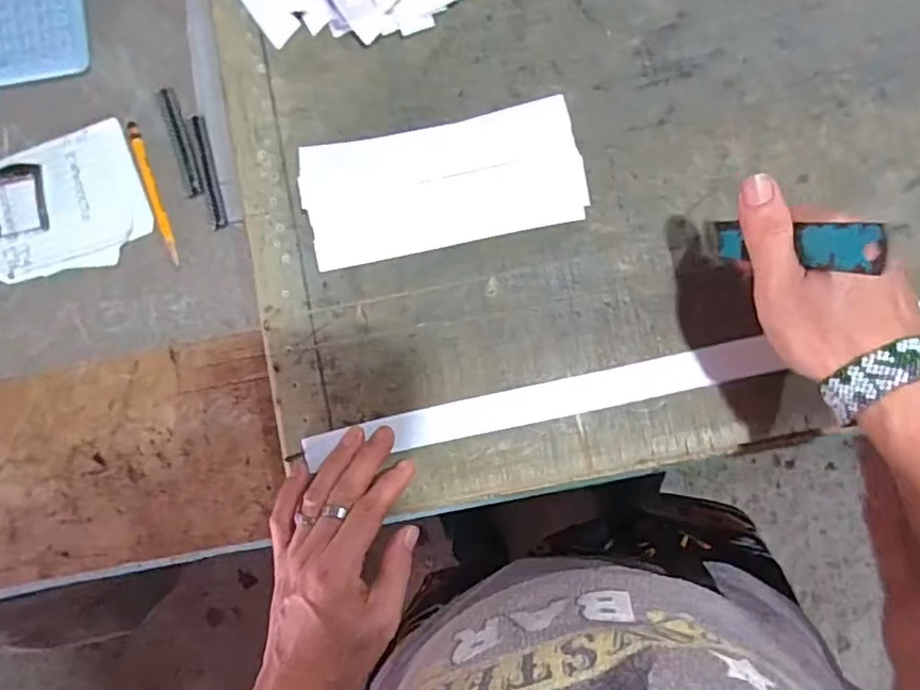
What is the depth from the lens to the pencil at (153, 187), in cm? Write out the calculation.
Opposite edges: (130, 122), (177, 266)
Physical size across the line of sight ≈ 11.7 cm
Size in the image = √((177 − 130)² + (266 − 122)²) = 151 px
Focal length ≈ 630 px
Depth = focal length × physical size ÷ size in the image = 630 × 11.7 ÷ 151 = 48.8 cm
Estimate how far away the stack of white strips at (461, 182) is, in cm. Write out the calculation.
Opposite edges: (303, 210), (580, 153)
Physical size across the line of sight ≈ 20.3 cm
Size in the image = √((580 − 303)² + (210 − 153)²) = 283 px
Depth = focal length × physical size ÷ size in the image = 630 × 20.3 ÷ 283 = 45.2 cm
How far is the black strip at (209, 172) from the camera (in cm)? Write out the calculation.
Opposite edges: (195, 115), (221, 229)
Physical size across the line of sight ≈ 9.0 cm
Size in the image = √((221 − 195)² + (229 − 115)²) = 117 px
Depth = focal length × physical size ÷ size in the image = 630 × 9.0 ÷ 117 = 48.5 cm
